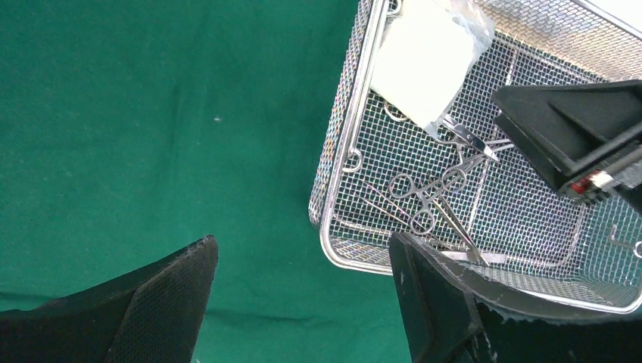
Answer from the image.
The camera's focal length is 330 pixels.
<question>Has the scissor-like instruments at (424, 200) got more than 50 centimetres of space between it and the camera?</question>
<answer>no</answer>
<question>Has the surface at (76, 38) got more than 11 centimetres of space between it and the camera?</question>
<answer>yes</answer>
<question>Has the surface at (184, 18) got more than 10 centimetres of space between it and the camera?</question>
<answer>yes</answer>
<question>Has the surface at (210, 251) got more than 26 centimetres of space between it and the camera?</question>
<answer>no</answer>
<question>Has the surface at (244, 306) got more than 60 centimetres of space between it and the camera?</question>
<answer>no</answer>
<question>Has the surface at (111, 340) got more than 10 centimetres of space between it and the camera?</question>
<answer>no</answer>
